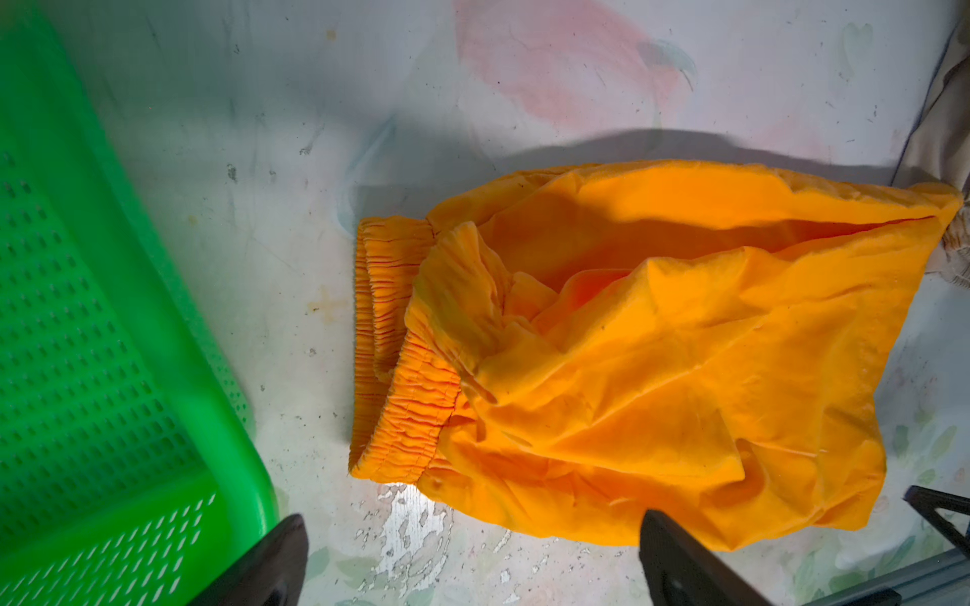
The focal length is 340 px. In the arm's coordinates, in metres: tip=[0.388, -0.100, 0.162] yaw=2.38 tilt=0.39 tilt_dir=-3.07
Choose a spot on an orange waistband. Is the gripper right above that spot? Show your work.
Orange waistband: pixel (405, 384)
Spot straight below the gripper: (421, 388)
Offset right in the image: about -0.008 m
Offset up in the image: about 0.003 m
Image right, in the arm's axes = (cos(yaw), sin(yaw)) = (cos(2.38), sin(2.38)) = (-0.724, 0.690)
Image up, in the arm's axes = (-sin(yaw), cos(yaw)) = (-0.690, -0.724)
Move = offset right * image right + offset up * image up = -0.008 * (-0.724, 0.690) + 0.003 * (-0.690, -0.724) = (0.004, -0.008) m
Target = tip + move = (0.388, -0.100) + (0.004, -0.008) = (0.392, -0.108) m
Length of the move = sqrt(0.004^2 + (-0.008)^2) = 0.009 m
Lined up (within 0.02 m)? 0.009 < 0.02, so yes
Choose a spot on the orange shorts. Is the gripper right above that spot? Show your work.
Orange shorts: pixel (628, 333)
Spot straight below the gripper: (421, 388)
Offset right in the image: about 0.120 m
Offset up in the image: about 0.026 m
Image right, in the arm's axes = (cos(yaw), sin(yaw)) = (cos(2.38), sin(2.38)) = (-0.724, 0.690)
Image up, in the arm's axes = (-sin(yaw), cos(yaw)) = (-0.690, -0.724)
Move = offset right * image right + offset up * image up = 0.120 * (-0.724, 0.690) + 0.026 * (-0.690, -0.724) = (-0.105, 0.064) m
Target = tip + move = (0.388, -0.100) + (-0.105, 0.064) = (0.283, -0.036) m
Length of the move = sqrt((-0.105)^2 + 0.064^2) = 0.123 m
Lined up (within 0.02 m)? 0.123 >= 0.02, so no
